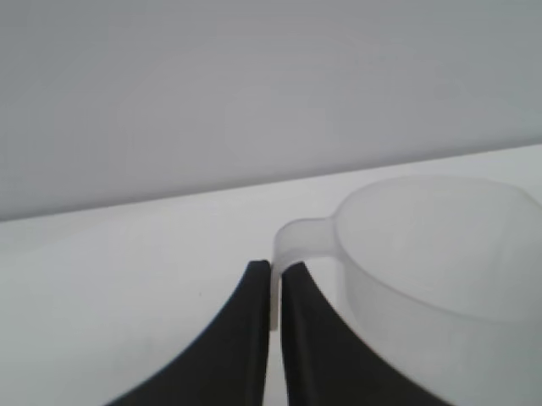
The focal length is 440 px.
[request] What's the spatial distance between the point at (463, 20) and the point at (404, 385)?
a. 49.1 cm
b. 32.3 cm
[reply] b
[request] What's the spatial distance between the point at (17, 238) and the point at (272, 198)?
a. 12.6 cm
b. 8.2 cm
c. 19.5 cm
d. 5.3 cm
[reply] c
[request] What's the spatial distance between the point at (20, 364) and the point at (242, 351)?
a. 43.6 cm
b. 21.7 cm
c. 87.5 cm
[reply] b
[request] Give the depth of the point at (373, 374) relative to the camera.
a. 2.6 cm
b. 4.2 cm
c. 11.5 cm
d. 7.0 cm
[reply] d
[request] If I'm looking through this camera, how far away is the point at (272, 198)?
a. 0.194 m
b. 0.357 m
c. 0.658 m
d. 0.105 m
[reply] b
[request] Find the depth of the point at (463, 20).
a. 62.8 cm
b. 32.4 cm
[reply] b
